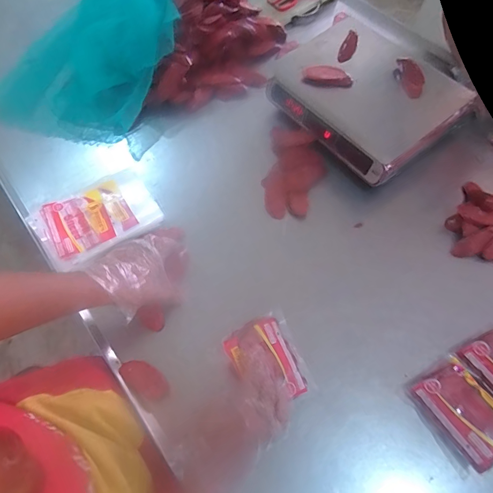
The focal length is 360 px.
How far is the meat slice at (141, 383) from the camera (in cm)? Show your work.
Edges: (124, 362), (163, 398)
True size ≈ 8.7 cm
Size in the image = sqrt((163 - 124)^2 + (398 - 362)^2) = 53 px
Distance from the camera = focal length * true size / size in the image = 360 * 8.7 / 53 = 59.1 cm
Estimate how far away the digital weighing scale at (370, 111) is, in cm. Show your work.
Edges: (306, 41), (430, 145)
True size ≈ 35.0 cm
Size in the image = sqrt((430 - 306)^2 + (145 - 41)^2) = 162 px
Distance from the camera = focal length * true size / size in the image = 360 * 35.0 / 162 = 77.8 cm
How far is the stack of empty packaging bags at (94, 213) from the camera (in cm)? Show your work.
Edges: (42, 246), (148, 190)
True size ≈ 24.1 cm
Size in the image = sqrt((148 - 42)^2 + (246 - 190)^2) = 120 px
Distance from the camera = focal length * true size / size in the image = 360 * 24.1 / 120 = 72.3 cm
